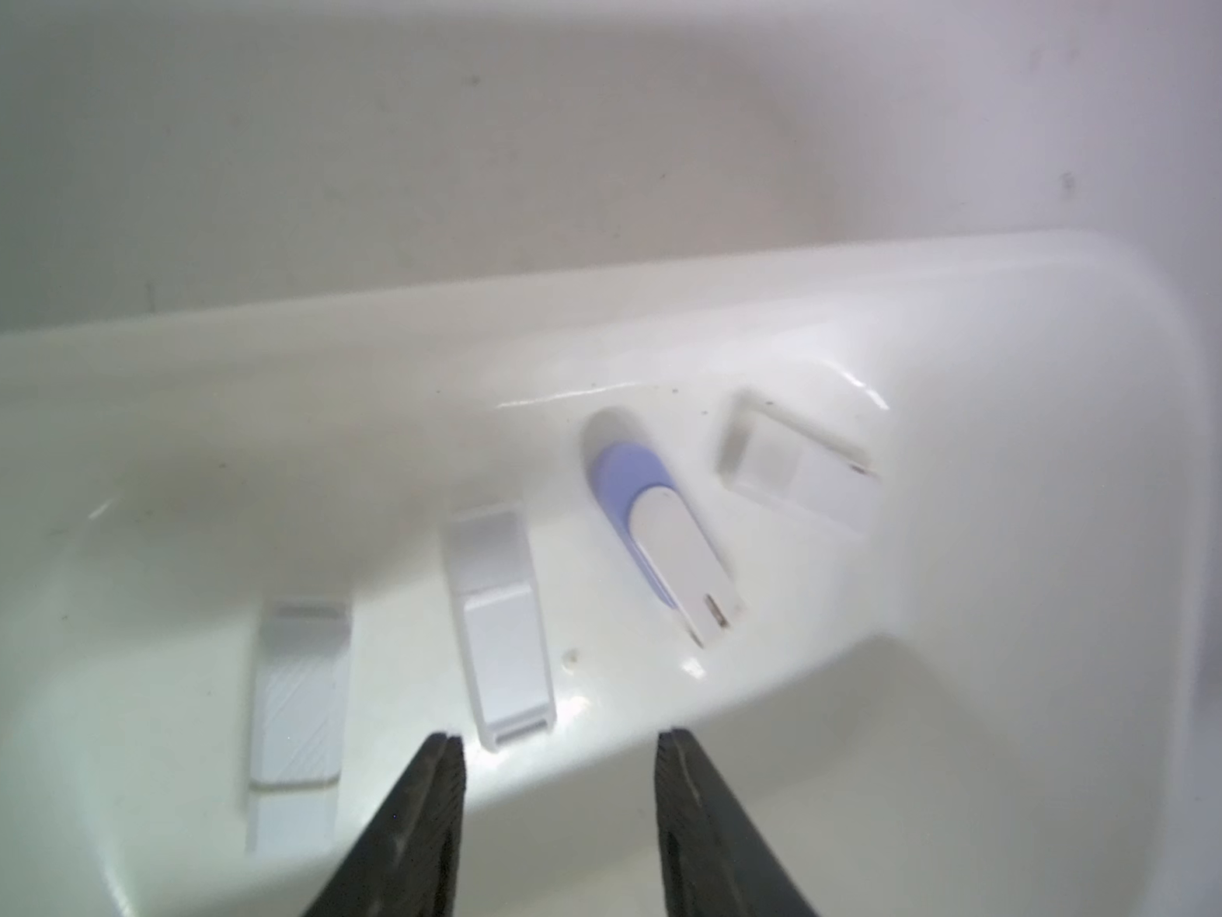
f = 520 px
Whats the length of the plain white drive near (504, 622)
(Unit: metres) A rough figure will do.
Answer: approximately 0.06 metres
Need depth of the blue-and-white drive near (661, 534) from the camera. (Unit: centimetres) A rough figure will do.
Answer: approximately 13 centimetres
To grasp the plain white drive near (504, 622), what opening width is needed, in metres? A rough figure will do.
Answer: approximately 0.02 metres
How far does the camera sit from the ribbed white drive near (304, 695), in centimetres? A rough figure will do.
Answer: approximately 12 centimetres
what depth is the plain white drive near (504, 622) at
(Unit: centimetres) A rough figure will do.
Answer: approximately 13 centimetres
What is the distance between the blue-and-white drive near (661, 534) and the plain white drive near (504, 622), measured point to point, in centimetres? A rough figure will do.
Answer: approximately 4 centimetres
